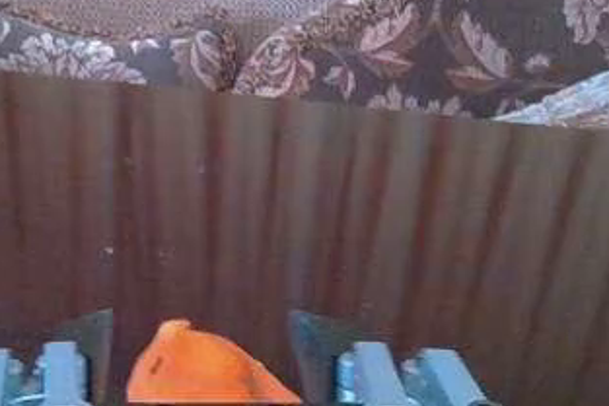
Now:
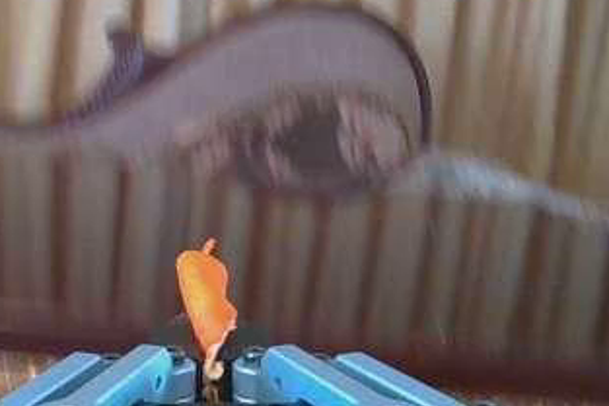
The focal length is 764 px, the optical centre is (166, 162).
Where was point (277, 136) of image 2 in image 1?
[478, 1]
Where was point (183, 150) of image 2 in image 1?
[353, 18]
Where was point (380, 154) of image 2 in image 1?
out of view
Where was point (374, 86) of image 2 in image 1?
out of view
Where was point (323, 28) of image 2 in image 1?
out of view
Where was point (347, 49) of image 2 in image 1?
out of view
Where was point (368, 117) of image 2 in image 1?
out of view
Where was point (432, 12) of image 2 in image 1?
out of view
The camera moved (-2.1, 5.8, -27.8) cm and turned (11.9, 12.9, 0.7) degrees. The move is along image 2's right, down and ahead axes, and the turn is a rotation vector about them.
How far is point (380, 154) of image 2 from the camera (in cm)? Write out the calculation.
Same point in image 1: out of view, so can't triangulate
Depth ~ 168.0 cm
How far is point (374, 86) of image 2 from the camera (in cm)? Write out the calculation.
Same point in image 1: out of view, so can't triangulate
Depth ~ 188.3 cm
